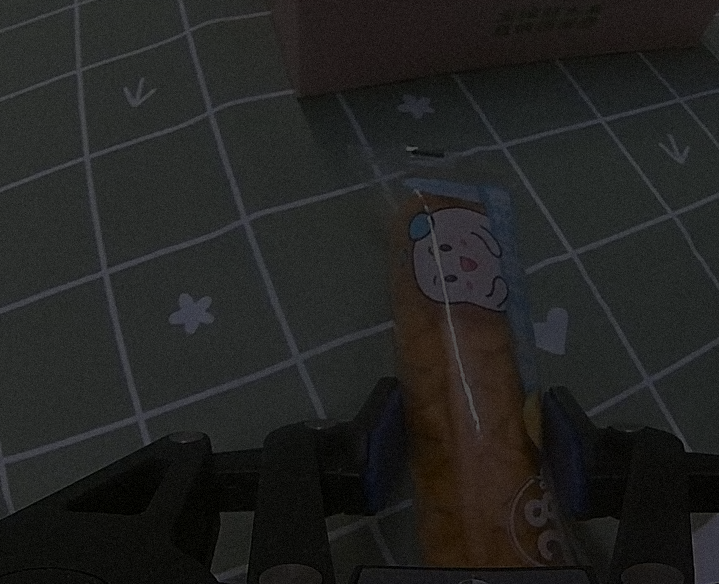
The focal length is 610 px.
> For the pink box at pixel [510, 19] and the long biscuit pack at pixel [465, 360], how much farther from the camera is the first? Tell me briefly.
It's 7.3 cm deeper.
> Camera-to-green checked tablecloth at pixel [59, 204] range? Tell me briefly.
20.2 cm or so.
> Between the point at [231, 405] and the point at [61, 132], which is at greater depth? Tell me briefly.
The farther one is the point at [61, 132].
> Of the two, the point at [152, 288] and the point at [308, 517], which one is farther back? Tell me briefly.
The point at [152, 288].
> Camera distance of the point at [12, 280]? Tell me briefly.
It's roughly 18.8 cm from the lens.
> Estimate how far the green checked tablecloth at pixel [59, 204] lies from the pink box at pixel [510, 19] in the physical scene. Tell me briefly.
Looks like 18.2 cm.
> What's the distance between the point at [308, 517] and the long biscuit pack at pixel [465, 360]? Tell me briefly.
Looks like 7.2 cm.
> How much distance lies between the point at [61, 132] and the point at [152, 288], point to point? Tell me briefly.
Looks like 8.3 cm.
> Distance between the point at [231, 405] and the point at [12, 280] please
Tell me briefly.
Close to 9.1 cm.
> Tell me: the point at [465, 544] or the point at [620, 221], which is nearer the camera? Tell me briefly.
The point at [465, 544] is in front.
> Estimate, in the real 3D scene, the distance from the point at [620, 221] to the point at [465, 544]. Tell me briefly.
It's about 13.8 cm.
